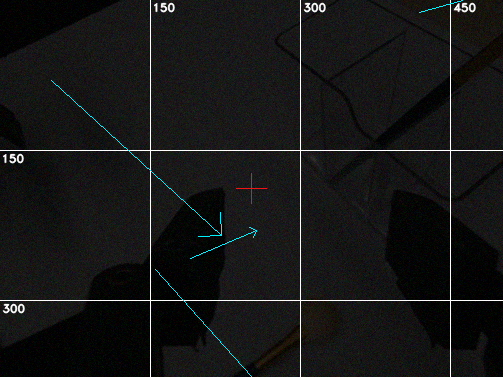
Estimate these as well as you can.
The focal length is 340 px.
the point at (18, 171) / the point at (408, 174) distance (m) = 0.342
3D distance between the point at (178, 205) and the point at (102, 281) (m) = 0.207
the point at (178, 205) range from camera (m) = 0.272
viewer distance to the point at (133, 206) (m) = 0.282
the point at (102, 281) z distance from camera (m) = 0.067
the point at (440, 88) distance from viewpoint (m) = 0.164
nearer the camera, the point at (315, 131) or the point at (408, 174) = point at (408, 174)
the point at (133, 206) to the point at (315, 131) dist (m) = 0.160
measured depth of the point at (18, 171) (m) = 0.332
